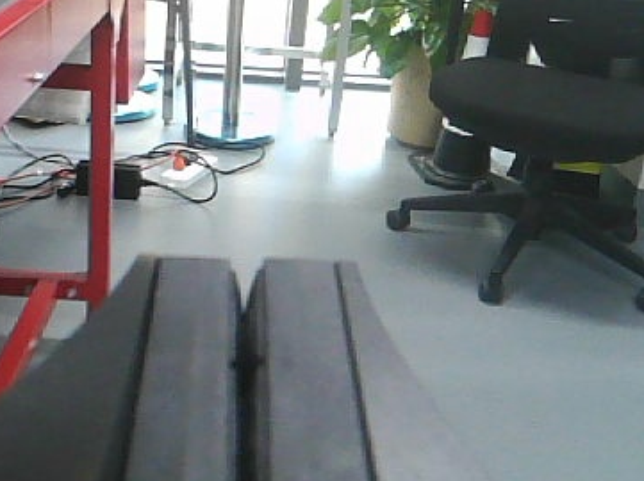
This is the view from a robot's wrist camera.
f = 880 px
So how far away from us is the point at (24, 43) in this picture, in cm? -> 84.7
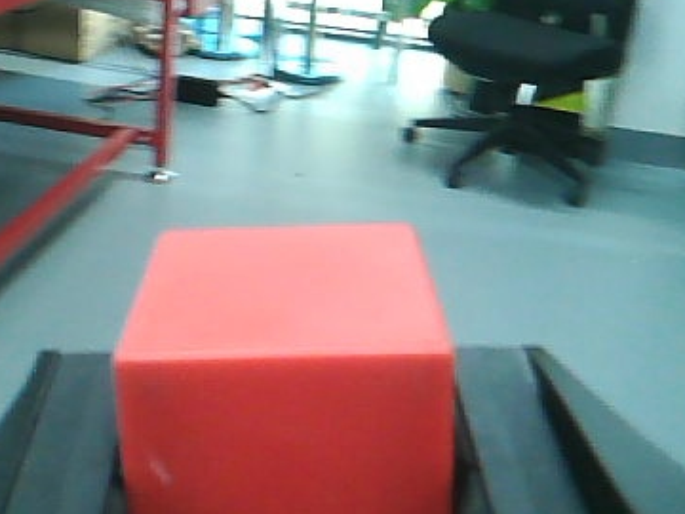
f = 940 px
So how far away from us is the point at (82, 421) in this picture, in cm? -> 10.1
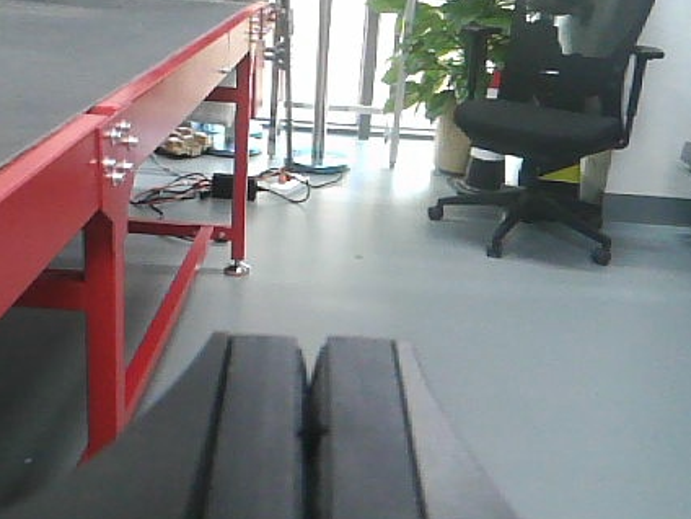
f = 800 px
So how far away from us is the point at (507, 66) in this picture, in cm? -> 309.1
